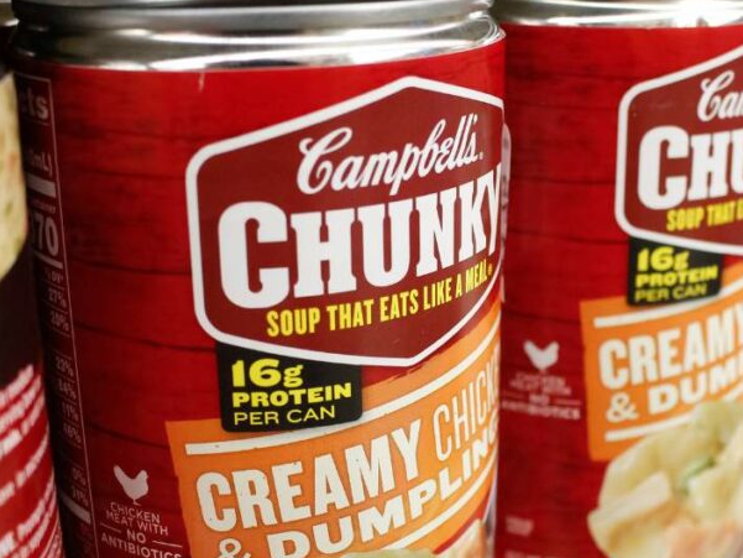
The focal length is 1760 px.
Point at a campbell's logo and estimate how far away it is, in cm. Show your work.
Location: (352, 227)
Opposite edges: (195, 290), (501, 163)
Apparent size = √((501 − 195)² + (290 − 163)²) = 331 px
Physical size ≈ 4.9 cm
Distance = focal length × physical size / apparent size = 1760 × 4.9 / 331 = 26.1 cm
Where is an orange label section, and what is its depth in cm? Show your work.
Location: (340, 478)
Opposite edges: (192, 548), (497, 403)
Apparent size = √((497 − 192)² + (548 − 403)²) = 338 px
Physical size ≈ 5.3 cm
Distance = focal length × physical size / apparent size = 1760 × 5.3 / 338 = 27.6 cm
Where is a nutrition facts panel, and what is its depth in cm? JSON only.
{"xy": [59, 354], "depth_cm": 27.7}
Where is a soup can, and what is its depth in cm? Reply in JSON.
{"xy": [631, 269], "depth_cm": 31.6}
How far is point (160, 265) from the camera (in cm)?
26.1
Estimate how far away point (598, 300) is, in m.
0.318
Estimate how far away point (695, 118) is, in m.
0.309
